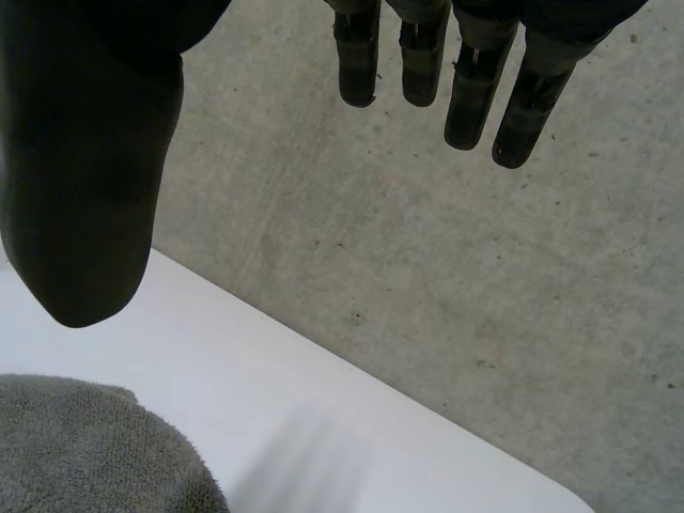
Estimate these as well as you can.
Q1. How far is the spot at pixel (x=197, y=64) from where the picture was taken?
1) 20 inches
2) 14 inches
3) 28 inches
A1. 3)

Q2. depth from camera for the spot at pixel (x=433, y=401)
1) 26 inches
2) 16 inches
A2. 1)

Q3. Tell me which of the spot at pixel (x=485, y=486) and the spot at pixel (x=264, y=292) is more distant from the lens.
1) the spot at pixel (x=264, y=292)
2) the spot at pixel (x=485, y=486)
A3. 1)

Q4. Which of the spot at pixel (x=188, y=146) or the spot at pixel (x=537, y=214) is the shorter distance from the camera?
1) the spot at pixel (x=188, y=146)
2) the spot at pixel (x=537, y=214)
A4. 2)

